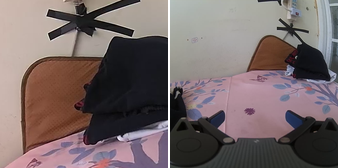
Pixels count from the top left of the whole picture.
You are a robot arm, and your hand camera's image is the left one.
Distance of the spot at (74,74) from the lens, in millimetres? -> About 509 mm from the camera.
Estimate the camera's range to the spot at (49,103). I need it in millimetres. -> Maybe 502 mm.
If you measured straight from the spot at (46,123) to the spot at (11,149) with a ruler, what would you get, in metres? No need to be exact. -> It comes to 0.10 m.
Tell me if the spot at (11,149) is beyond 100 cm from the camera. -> no
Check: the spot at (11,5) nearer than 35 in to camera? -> yes
